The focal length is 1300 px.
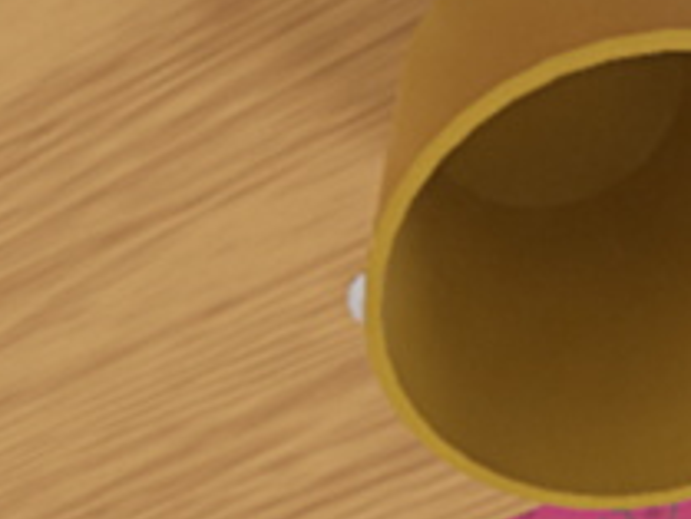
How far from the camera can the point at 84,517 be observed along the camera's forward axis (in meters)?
0.349

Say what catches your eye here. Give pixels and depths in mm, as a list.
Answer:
- cup (633, 236): 286 mm

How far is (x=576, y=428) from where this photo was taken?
0.249 metres

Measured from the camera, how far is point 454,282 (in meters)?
0.267

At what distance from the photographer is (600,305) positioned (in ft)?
0.901
